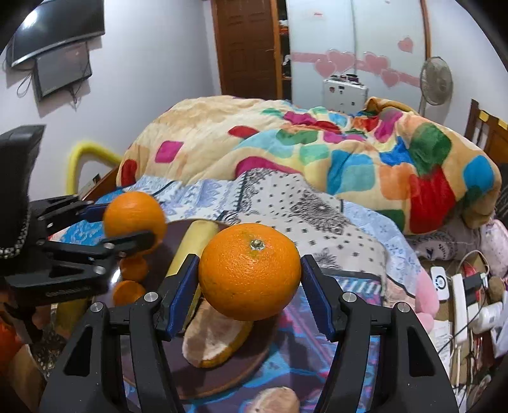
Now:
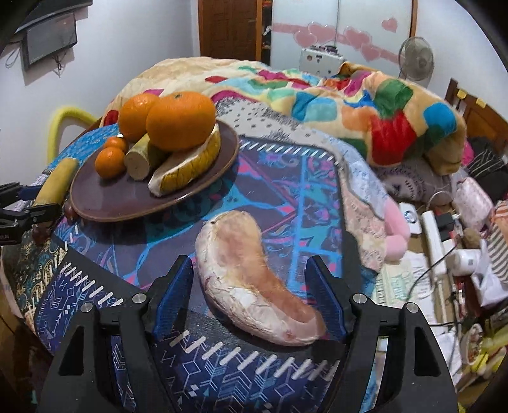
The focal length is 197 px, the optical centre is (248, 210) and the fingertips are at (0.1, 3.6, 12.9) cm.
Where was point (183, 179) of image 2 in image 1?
[223, 360]
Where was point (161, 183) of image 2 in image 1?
[199, 363]
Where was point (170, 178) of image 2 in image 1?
[210, 363]
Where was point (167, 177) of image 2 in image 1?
[206, 362]
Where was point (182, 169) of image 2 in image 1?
[222, 354]
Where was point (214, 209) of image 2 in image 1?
[254, 378]
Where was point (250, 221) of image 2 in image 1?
[291, 400]
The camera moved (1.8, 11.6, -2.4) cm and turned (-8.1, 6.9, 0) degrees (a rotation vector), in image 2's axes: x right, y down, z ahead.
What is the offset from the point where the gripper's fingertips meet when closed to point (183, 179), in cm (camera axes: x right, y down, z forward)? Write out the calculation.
Same point in image 1: (223, 360)
Lens distortion: too large to triangulate
Depth by eye ≈ 14.7 cm
Right of the camera ≈ -5.0 cm
Down from the camera ≈ -2.5 cm
From the fingertips = (right, down, depth) - fingertips = (-5.0, -2.5, 14.7) - (0.1, 3.6, 12.9) = (-5.1, -6.1, 1.8) cm
Between the fingers? no
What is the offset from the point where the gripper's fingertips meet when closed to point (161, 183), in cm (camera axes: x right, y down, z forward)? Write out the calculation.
Same point in image 1: (199, 363)
Lens distortion: too large to triangulate
Depth by eye ≈ 14.0 cm
Right of the camera ≈ -6.7 cm
Down from the camera ≈ -2.1 cm
From the fingertips = (right, down, depth) - fingertips = (-6.7, -2.1, 14.0) - (0.1, 3.6, 12.9) = (-6.8, -5.7, 1.1) cm
Between the fingers? no
